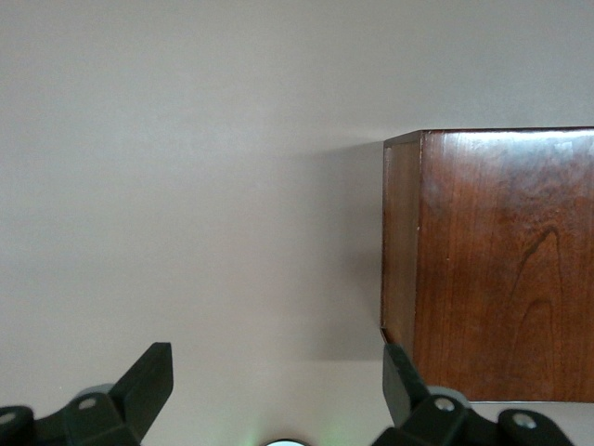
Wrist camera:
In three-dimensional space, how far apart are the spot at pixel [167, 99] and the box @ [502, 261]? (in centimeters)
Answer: 56.8
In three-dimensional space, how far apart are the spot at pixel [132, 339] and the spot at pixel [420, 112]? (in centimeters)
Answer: 67.4
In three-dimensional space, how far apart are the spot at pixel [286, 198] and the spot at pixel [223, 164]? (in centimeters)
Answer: 12.5
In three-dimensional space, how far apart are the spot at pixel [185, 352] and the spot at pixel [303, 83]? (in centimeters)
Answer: 54.2
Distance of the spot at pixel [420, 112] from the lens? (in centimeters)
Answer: 60.4
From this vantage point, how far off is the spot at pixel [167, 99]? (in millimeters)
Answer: 614
